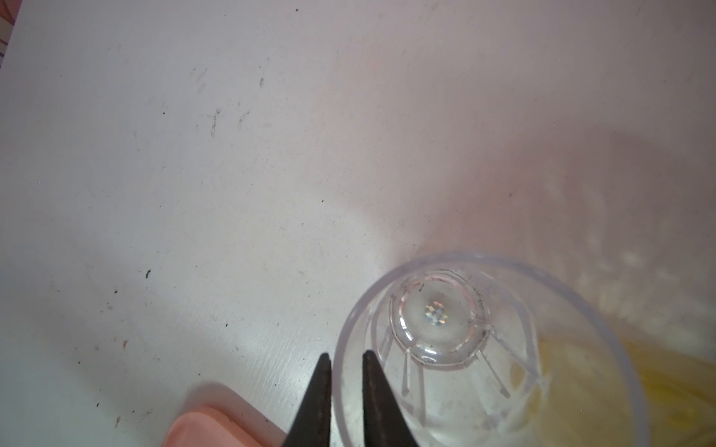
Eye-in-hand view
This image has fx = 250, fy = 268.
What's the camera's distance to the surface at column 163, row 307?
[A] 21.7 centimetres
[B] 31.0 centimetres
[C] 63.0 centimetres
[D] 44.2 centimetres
[A]
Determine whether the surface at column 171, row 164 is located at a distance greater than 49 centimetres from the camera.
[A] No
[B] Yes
[A]
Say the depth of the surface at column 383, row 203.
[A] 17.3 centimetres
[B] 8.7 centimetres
[A]
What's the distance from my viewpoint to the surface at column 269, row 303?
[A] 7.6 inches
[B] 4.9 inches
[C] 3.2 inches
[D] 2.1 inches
[A]
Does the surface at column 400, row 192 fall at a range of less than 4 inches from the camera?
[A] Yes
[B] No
[B]
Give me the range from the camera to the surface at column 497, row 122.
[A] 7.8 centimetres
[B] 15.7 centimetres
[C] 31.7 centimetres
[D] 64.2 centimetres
[B]
